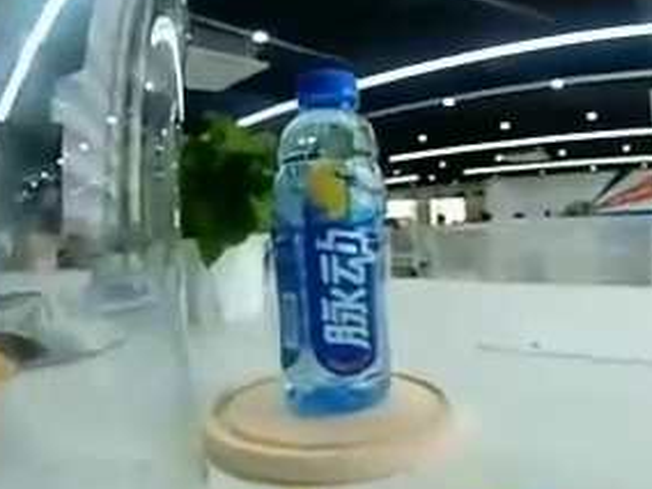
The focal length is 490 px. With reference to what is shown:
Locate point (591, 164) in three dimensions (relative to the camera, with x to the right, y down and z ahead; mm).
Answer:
(2691, -866, 4429)

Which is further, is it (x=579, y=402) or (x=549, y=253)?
(x=549, y=253)

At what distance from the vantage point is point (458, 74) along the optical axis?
4.440 metres

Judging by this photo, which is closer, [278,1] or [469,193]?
[278,1]

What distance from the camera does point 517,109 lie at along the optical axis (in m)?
4.694

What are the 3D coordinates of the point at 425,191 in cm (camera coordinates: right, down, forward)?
(103.6, -55.8, 500.1)

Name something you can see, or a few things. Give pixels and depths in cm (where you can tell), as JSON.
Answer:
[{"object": "clear glass dome cover", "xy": [28, 189]}, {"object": "potted plant", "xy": [230, 189], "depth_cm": 66.6}, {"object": "blue Mizone bottle", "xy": [329, 246], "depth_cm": 27.5}]

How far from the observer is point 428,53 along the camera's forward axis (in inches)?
162.33

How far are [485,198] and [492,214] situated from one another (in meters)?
0.183

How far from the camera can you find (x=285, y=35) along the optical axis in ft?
12.839

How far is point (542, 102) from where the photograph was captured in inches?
181.47

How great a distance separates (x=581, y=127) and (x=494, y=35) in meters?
1.554

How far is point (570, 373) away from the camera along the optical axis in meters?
0.364

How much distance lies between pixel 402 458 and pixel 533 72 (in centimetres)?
479.9

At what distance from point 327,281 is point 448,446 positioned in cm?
11.9

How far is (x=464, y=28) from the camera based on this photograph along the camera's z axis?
3.658m

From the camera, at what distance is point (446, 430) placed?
10.29 inches
